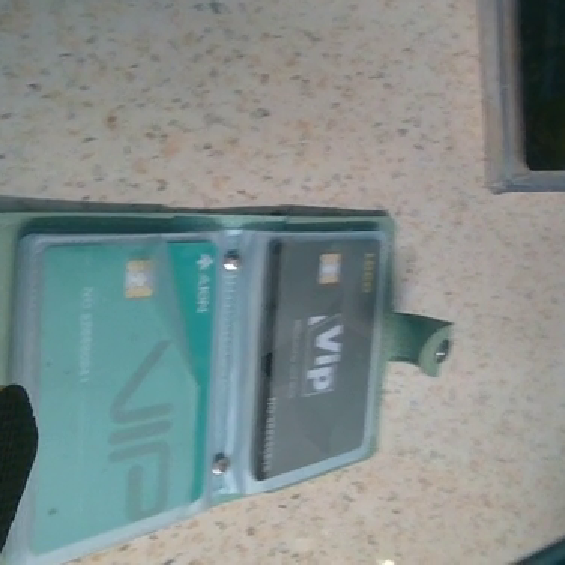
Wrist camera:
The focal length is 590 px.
[request] Turn this picture through a half turn: is the teal card at [108, 370] then on the left or right of it? Return JSON.
[reply] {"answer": "right"}
[request] Camera's view: is leftward or rightward the way to push the teal card at [108, 370] so it ends up touching the dark VIP card at [310, 364]? Return JSON.
[reply] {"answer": "rightward"}
